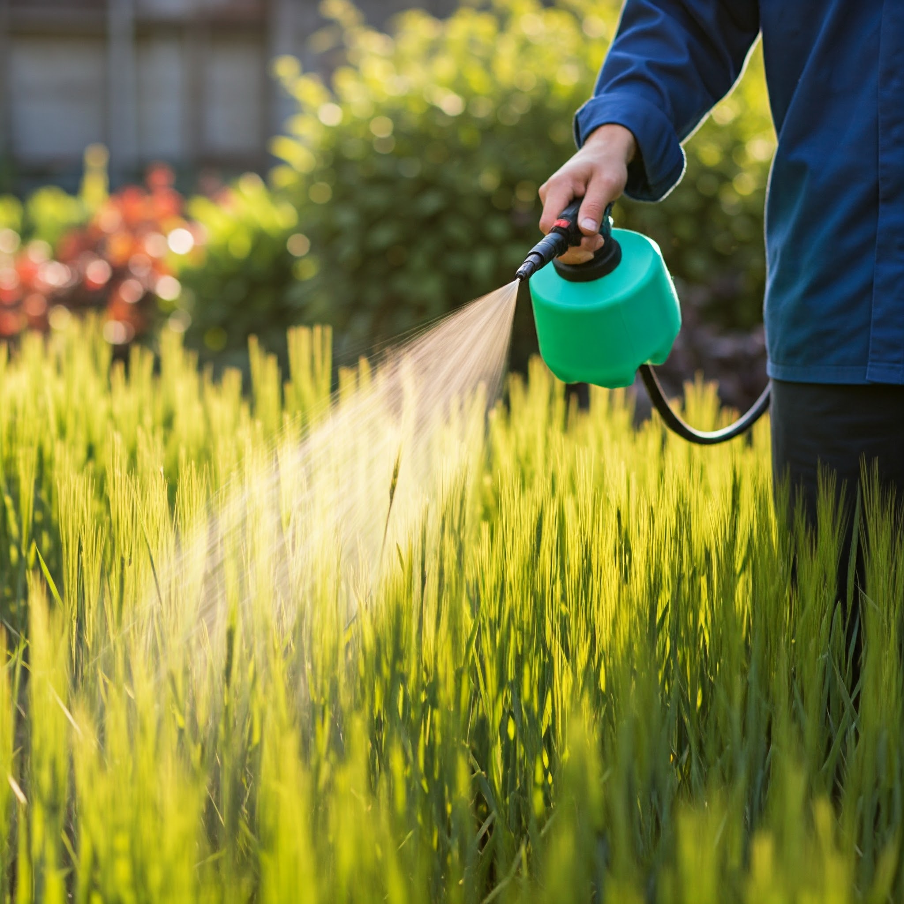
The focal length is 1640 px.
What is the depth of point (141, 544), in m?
1.635
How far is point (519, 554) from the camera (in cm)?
165.1
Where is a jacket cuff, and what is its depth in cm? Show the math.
Pixel: (647, 137)
Opposite edges: (597, 95), (675, 184)
Span in the image = √((675 - 597)² + (184 - 95)²) = 118 px
True span ≈ 13.6 cm
Distance from the camera = focal length × true span / span in the image = 1640 × 13.6 / 118 = 189.0 cm
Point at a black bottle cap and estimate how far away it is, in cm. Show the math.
Pixel: (592, 265)
Opposite edges: (560, 276), (620, 252)
Span in the image = √((620 - 560)² + (276 - 252)²) = 65 px
True span ≈ 7.1 cm
Distance from the camera = focal length × true span / span in the image = 1640 × 7.1 / 65 = 179.1 cm
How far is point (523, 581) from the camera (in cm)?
164.1
